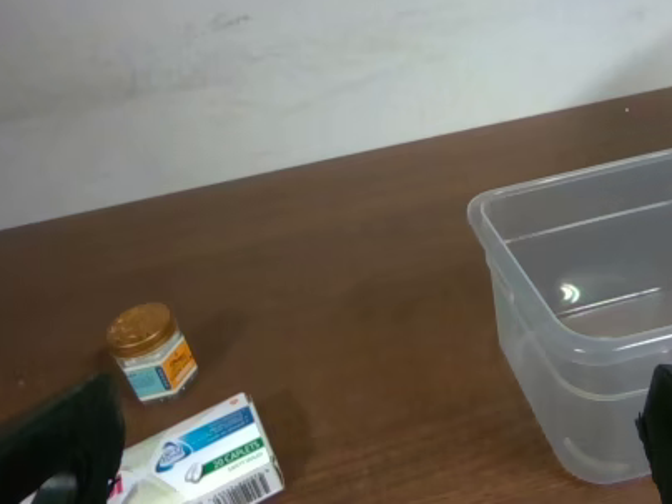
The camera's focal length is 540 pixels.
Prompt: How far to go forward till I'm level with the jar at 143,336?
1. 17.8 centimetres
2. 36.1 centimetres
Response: 1

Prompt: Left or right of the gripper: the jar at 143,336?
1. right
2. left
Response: 2

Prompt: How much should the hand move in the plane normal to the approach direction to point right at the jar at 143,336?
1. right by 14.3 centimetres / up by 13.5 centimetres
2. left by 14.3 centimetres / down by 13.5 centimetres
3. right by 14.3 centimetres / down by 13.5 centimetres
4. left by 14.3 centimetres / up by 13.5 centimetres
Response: 2

